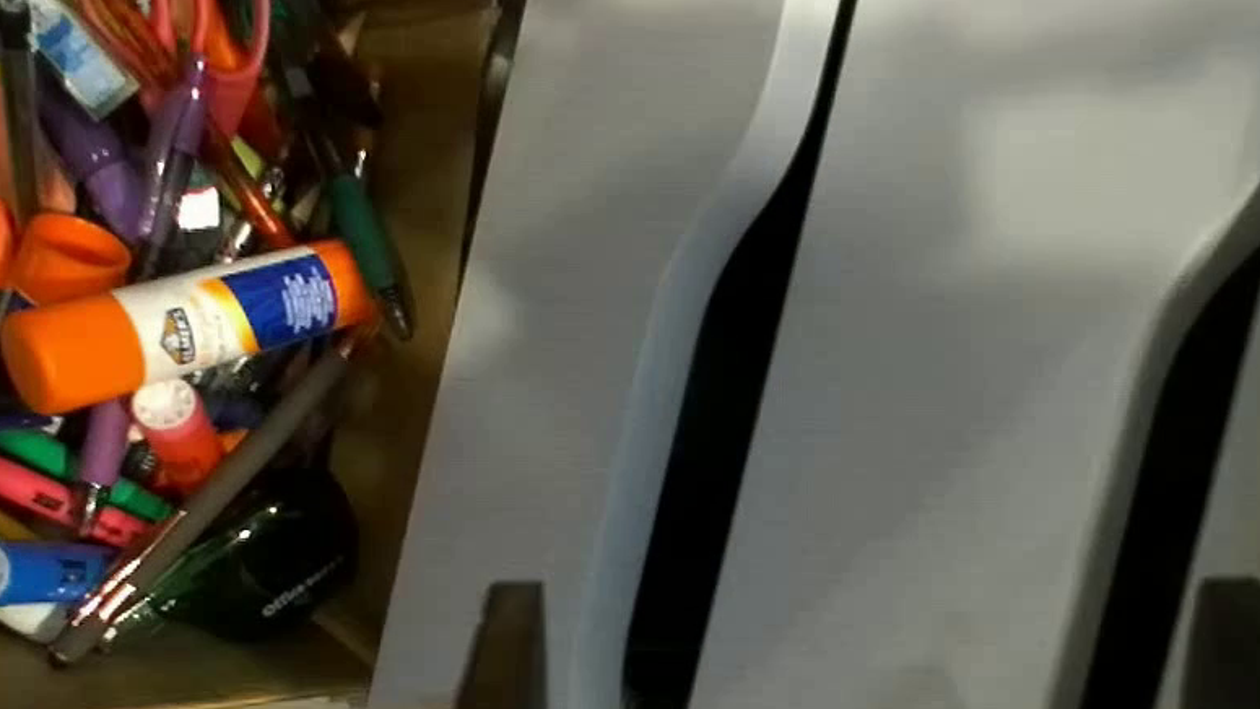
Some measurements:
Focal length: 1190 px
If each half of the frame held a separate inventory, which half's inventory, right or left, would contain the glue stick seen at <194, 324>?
left

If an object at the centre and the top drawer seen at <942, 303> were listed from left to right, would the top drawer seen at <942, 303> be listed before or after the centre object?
after

